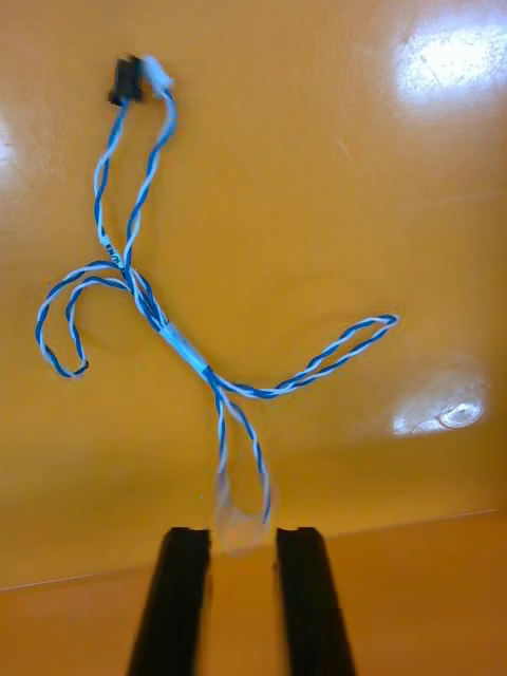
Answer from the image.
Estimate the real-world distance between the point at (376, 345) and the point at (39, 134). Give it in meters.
0.124 meters

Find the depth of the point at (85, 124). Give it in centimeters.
11.7 centimeters

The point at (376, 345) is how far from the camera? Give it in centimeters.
14.7 centimeters

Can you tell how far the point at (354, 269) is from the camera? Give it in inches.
5.4 inches

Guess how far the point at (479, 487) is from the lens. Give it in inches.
6.8 inches

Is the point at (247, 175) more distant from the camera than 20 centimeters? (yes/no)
No

